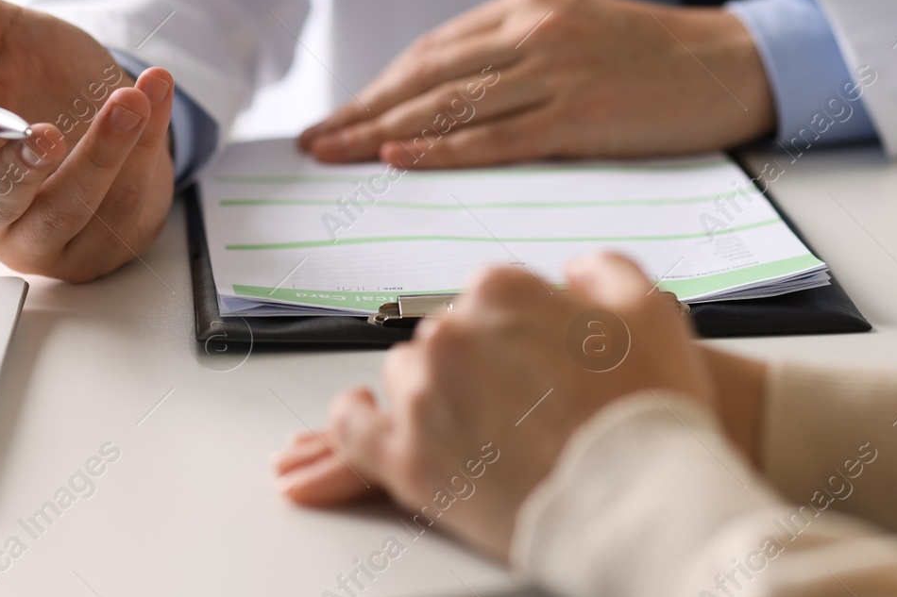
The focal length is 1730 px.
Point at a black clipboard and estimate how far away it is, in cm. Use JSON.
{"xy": [362, 333], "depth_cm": 56.5}
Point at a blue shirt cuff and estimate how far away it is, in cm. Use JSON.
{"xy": [804, 72], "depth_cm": 74.5}
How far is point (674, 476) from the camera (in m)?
0.44
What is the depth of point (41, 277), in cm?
61.8
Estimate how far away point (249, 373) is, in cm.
54.9
